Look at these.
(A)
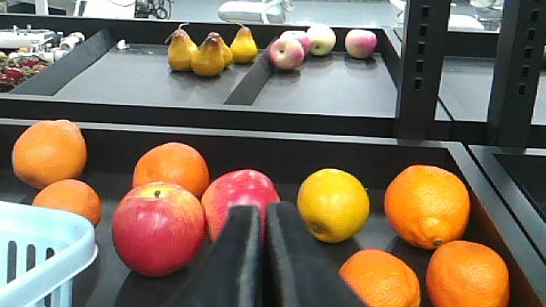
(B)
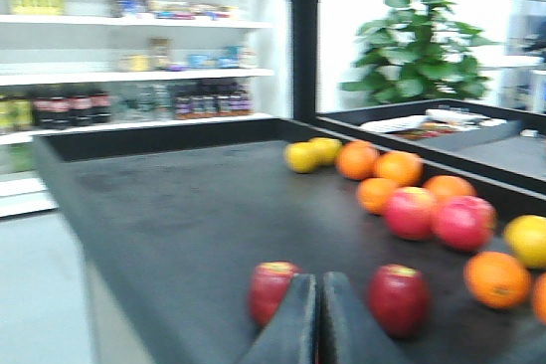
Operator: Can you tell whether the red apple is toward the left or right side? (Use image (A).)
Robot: Left.
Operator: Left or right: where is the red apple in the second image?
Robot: Right.
